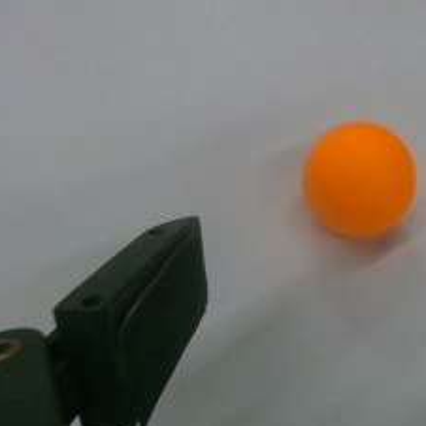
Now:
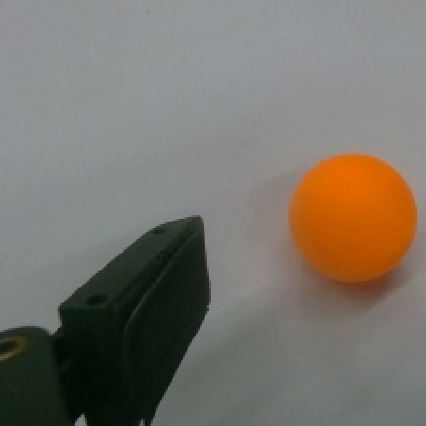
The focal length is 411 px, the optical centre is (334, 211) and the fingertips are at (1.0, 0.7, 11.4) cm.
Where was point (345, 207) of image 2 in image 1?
[353, 167]
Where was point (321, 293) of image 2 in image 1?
[329, 255]
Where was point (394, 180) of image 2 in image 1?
[397, 145]
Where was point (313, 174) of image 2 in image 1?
[324, 140]
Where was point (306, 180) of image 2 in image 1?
[317, 145]
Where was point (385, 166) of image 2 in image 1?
[389, 133]
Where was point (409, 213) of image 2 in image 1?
[410, 174]
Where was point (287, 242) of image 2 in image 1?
[299, 204]
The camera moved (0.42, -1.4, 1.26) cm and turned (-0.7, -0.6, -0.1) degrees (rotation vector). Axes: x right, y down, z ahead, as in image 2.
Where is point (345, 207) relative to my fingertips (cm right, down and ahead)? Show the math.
In image 1: (353, 167)
Lens distortion: small
With the camera's turn undone = (353, 167) rotated by (0.7, 0.6, 0.1) degrees = (357, 162)
Disparity in y = 162 - 207 = -45 px
Pixels from centre = 162 - 211 = -49 px
Depth = (focal length × move down - pixels from centre × move ahead) / disparity = (411 × (-1.4) - (-49) × 1.26) / (-45) = (-575.4 - (-61.74)) / (-45) = -513.66 / (-45) = 11.4 cm
Right of the camera = (x - centre x) × depth / focal length = (345 - 334) × 11.4 / 411 = 0.3 cm
Down from the camera = (y - centre y) × depth / focal length = (207 - 211) × 11.4 / 411 = -0.1 cm
From the fingertips = (right, down, depth) - fingertips = (0.3, -0.1, 11.4) - (1.0, 0.7, 11.4) = (-0.7, -0.8, 0.0) cm
Between the fingers? yes
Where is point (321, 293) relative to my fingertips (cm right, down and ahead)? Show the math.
In image 1: (329, 255)
Lens distortion: small
With the camera's turn undone = (329, 255) rotated by (0.7, 0.6, 0.1) degrees = (333, 250)
Disparity in y = 250 - 293 = -43 px
Pixels from centre = 250 - 211 = 39 px
Depth = (focal length × move down - pixels from centre × move ahead) / disparity = (411 × (-1.4) - 39 × 1.26) / (-43) = (-575.4 - 49.14) / (-43) = -624.54 / (-43) = 14.5 cm
Right of the camera = (x - centre x) × depth / focal length = (321 - 334) × 14.5 / 411 = -0.5 cm
Down from the camera = (y - centre y) × depth / focal length = (293 - 211) × 14.5 / 411 = 2.9 cm
From the fingertips = (right, down, depth) - fingertips = (-0.5, 2.9, 14.5) - (1.0, 0.7, 11.4) = (-1.5, 2.2, 3.1) cm
Between the fingers? no
